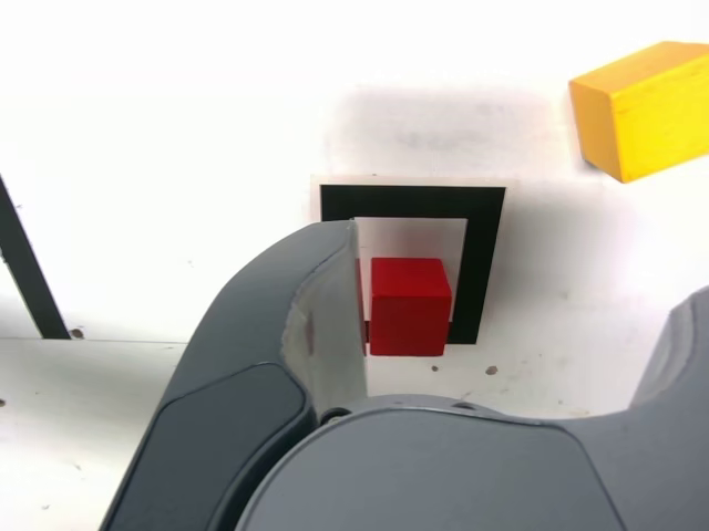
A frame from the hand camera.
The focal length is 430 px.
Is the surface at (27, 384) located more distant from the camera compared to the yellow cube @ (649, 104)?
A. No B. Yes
B
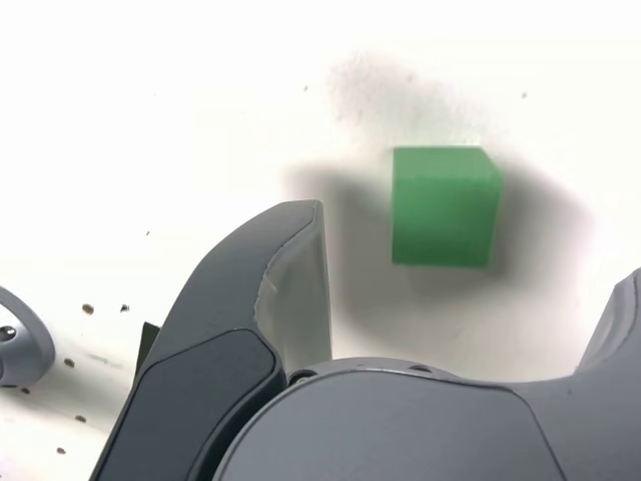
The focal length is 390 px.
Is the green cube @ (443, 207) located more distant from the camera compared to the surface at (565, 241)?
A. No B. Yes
A
